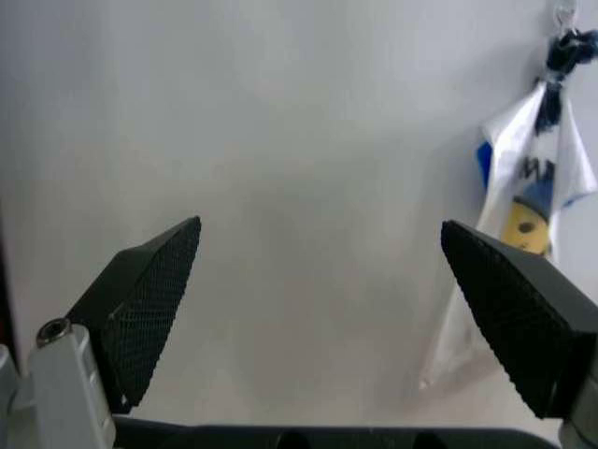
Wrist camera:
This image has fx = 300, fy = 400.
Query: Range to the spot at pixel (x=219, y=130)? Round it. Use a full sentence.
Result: Seen from the camera, the spot at pixel (x=219, y=130) lies at a depth of 41 cm.
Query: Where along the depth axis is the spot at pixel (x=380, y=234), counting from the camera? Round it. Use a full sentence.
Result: The camera is separated from the spot at pixel (x=380, y=234) by 46 cm.
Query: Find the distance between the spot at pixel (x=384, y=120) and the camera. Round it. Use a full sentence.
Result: Looking through the camera, the spot at pixel (x=384, y=120) is about 42 cm away.
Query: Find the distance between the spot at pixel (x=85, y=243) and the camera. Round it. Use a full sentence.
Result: Along the camera's viewing axis, the spot at pixel (x=85, y=243) is 44 cm out.
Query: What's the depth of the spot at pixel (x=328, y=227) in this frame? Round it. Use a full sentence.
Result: The scene depth at the spot at pixel (x=328, y=227) is 45 cm.
